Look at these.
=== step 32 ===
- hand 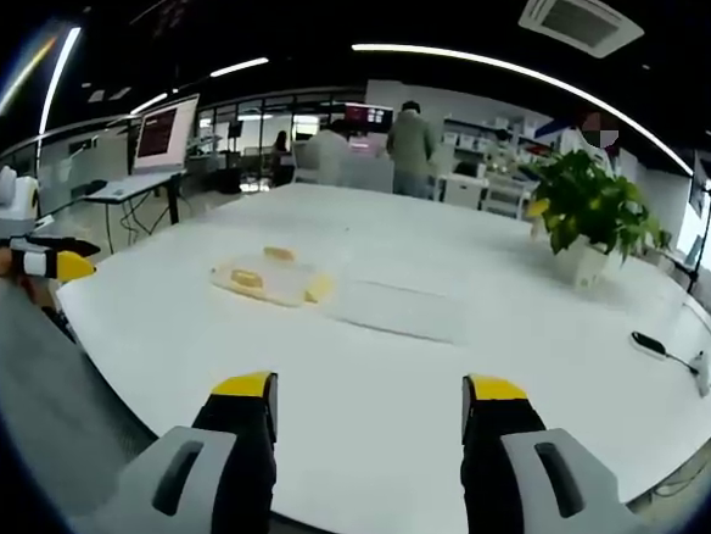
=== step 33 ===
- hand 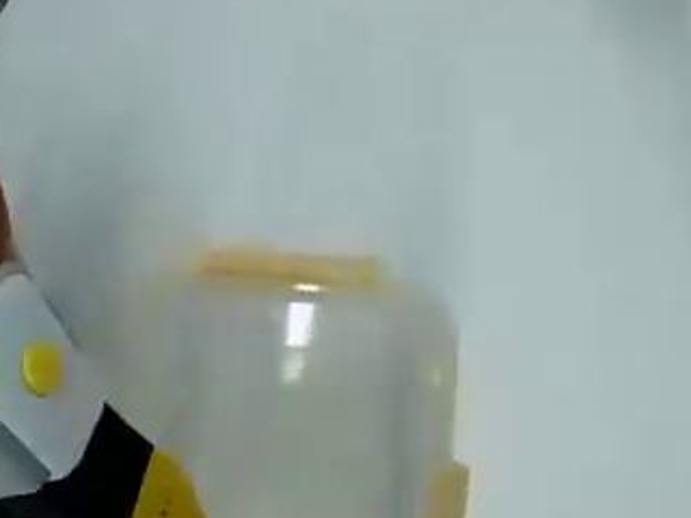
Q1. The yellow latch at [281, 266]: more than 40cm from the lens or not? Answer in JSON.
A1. {"result": false}

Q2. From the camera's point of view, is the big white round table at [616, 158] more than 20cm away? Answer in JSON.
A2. {"result": true}

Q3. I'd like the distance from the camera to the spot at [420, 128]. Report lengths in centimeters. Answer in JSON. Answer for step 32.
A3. {"result_cm": 232.3}

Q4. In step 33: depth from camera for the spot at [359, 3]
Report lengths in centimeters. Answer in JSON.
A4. {"result_cm": 26.9}

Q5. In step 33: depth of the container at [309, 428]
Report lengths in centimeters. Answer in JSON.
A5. {"result_cm": 19.1}

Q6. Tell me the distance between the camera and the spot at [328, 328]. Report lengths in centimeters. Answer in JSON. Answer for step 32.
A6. {"result_cm": 31.7}

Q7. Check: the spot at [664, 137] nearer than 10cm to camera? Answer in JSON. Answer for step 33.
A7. {"result": false}

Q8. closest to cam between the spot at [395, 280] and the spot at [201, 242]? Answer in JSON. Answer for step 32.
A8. {"result": "spot at [395, 280]"}

